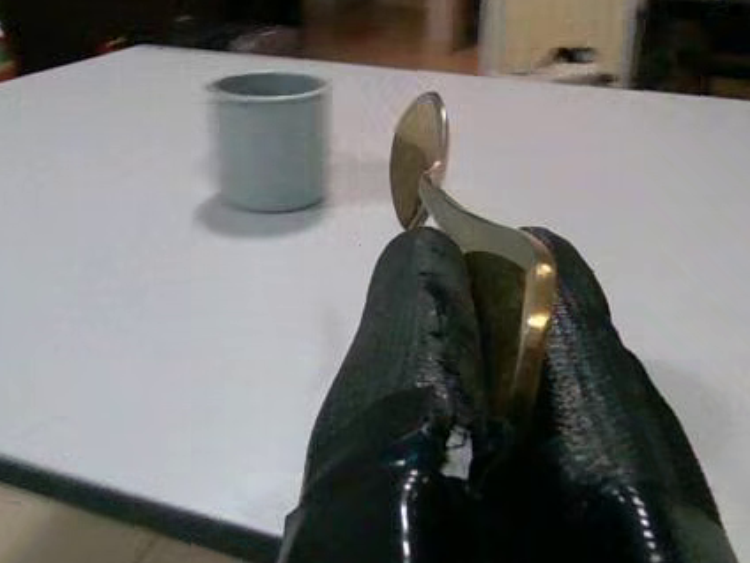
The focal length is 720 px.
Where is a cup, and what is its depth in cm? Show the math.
Pixel: (269, 142)
Edges: (213, 142), (328, 142)
Span in the image = 328 - 213 = 115 px
Actual span ≈ 7.0 cm
Distance = focal length · actual span / span in the image = 720 · 7.0 / 115 = 43.8 cm
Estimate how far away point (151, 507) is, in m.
0.238
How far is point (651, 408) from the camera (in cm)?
6.3
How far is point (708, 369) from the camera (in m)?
0.313
